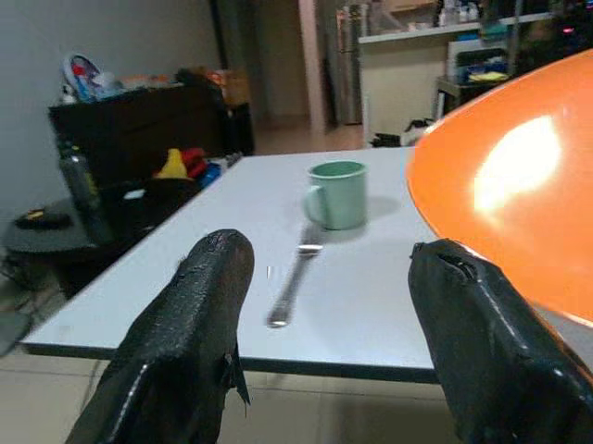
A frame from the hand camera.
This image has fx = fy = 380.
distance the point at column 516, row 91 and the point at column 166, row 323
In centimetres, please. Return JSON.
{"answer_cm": 28.9}
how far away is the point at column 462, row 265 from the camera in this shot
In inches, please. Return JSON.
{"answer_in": 3.0}
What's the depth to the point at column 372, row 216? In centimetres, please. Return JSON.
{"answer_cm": 54.9}
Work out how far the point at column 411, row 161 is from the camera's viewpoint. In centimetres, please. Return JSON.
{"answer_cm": 24.6}
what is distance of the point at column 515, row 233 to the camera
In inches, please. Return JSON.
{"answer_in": 8.3}
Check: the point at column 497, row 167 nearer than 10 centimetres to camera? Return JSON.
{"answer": false}
